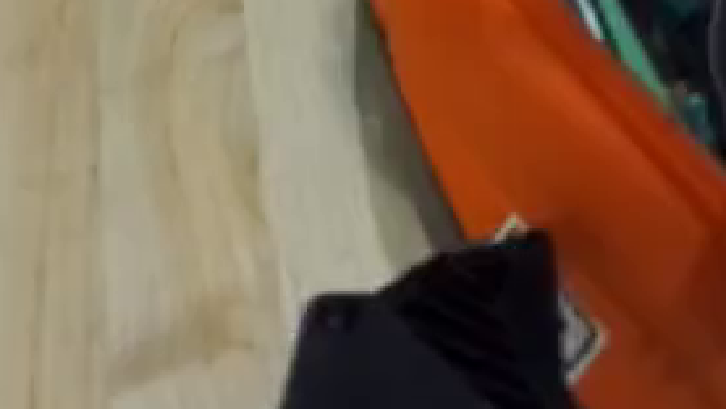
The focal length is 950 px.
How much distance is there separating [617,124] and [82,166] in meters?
0.178

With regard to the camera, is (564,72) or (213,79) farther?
(213,79)

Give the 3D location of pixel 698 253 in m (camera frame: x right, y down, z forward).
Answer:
(0.062, 0.009, 0.170)

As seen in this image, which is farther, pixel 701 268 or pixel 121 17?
pixel 121 17

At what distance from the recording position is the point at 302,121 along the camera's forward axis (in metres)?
0.302

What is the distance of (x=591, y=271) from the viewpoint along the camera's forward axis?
7.78 inches

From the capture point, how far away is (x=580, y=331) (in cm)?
20.6

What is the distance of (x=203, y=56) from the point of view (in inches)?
12.45

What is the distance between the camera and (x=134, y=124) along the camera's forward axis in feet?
1.001

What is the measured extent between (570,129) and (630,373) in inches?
2.12

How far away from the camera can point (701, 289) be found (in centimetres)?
17.3

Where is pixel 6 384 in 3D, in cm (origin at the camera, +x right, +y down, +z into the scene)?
(-9.0, 4.6, 26.7)

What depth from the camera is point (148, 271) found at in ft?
0.918

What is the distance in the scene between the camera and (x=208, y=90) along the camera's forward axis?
31.0 cm

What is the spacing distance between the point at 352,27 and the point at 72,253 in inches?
4.34

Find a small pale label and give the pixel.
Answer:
[577,336]

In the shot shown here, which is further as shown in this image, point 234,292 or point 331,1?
point 331,1

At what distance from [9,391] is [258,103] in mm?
106
